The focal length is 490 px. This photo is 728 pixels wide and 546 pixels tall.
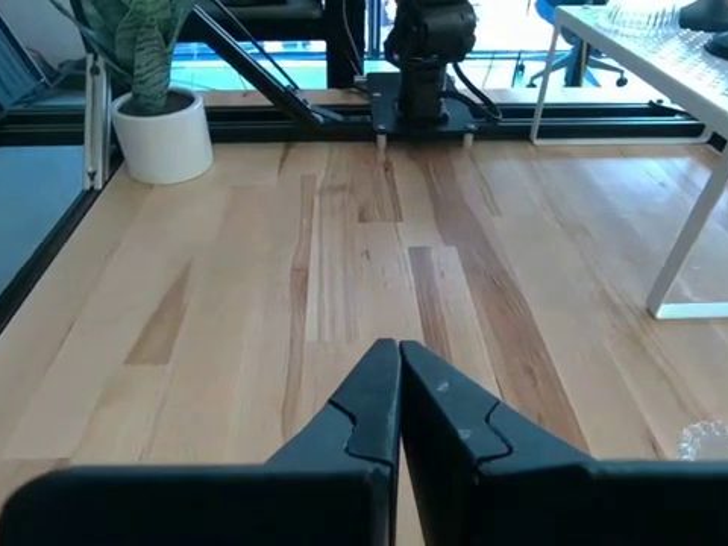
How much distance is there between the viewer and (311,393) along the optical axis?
12.66 inches

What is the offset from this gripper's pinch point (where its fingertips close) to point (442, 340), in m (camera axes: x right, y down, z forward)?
(0.047, 0.030, 0.249)

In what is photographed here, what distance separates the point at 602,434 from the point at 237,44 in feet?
1.69

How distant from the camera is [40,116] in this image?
619mm

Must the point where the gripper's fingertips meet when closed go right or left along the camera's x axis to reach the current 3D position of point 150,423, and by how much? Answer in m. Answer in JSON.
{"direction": "left", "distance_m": 0.142}

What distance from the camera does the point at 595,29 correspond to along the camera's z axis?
446 millimetres

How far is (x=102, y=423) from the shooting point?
0.30m

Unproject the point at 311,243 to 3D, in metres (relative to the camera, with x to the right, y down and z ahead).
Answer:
(-0.048, -0.027, 0.449)

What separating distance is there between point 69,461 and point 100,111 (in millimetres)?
391

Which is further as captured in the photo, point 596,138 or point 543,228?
point 596,138

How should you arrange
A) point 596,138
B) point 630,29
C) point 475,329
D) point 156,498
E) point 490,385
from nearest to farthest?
point 156,498 → point 490,385 → point 475,329 → point 630,29 → point 596,138

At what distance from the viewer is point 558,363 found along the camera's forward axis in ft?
1.13

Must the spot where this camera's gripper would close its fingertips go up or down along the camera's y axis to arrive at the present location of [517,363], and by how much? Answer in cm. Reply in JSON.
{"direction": "down", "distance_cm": 4.4}

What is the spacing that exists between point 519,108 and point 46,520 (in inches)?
27.30

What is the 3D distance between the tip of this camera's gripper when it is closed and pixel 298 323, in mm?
269

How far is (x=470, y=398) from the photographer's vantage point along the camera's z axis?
0.247 feet

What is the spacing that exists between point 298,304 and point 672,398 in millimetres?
269

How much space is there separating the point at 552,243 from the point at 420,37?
0.26m

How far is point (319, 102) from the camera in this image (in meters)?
0.69

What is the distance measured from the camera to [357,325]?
14.56 inches

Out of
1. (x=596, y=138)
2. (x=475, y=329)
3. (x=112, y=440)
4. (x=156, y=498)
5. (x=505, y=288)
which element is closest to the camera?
(x=156, y=498)

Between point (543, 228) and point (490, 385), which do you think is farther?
point (543, 228)

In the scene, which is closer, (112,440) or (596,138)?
(112,440)

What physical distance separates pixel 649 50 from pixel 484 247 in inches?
8.05

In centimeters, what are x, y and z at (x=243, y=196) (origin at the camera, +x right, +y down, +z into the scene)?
(-12.6, -8.0, 51.2)

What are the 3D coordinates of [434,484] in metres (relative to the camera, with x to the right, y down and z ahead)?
(0.011, 0.032, 0.075)

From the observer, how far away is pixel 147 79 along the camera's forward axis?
47.9cm
